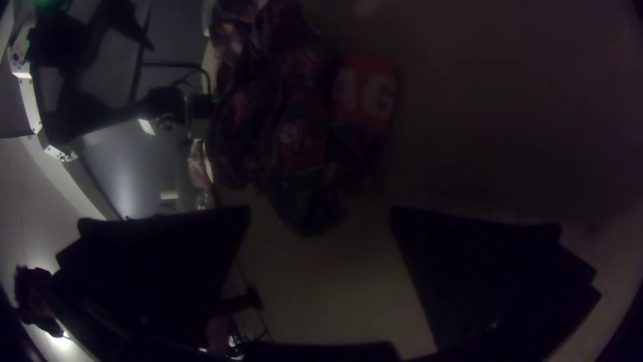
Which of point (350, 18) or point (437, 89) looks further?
point (350, 18)

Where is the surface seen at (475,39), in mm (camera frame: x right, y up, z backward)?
(78, 57, -86)

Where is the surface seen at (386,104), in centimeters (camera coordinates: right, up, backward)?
(3.6, 2.7, -12.4)

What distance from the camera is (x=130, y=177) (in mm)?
2406

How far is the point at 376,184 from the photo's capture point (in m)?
0.143

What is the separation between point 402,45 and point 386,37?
0.044ft

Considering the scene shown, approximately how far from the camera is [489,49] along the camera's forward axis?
0.082 m

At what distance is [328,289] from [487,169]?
169 mm

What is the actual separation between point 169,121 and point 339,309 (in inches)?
15.72

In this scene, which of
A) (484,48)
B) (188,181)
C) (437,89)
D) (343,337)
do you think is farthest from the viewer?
(188,181)

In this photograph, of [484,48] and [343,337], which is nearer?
[484,48]

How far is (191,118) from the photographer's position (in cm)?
36.6

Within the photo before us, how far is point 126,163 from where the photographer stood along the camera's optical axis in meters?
2.265

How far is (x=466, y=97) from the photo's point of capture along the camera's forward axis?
0.315 ft

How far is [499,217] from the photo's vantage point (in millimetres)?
84

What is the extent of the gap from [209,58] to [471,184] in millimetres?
571

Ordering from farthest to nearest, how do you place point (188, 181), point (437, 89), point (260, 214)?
1. point (188, 181)
2. point (260, 214)
3. point (437, 89)

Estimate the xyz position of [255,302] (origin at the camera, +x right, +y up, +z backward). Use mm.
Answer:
(-113, -253, -319)

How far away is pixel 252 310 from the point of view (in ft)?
1.208

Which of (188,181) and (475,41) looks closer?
(475,41)

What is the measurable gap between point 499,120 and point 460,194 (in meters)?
0.042

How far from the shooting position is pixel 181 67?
1.094 meters

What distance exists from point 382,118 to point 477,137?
0.054 m
